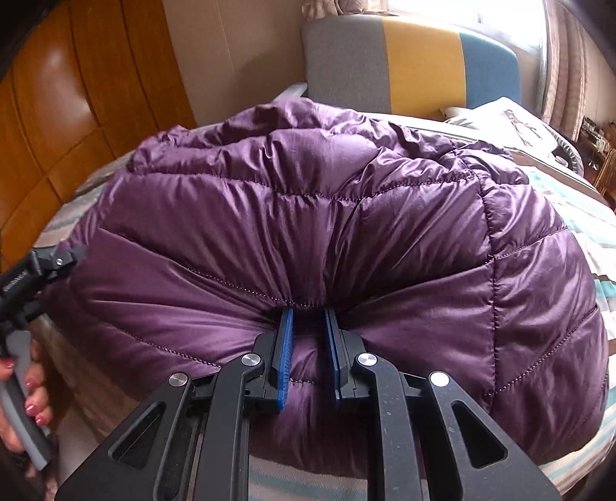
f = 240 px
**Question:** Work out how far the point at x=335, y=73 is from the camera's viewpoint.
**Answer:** Around 80.9cm.

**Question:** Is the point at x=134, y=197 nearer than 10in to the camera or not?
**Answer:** Yes.

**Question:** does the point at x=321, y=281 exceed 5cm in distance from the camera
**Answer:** Yes.

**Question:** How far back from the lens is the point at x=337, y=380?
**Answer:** That's 7.4cm.

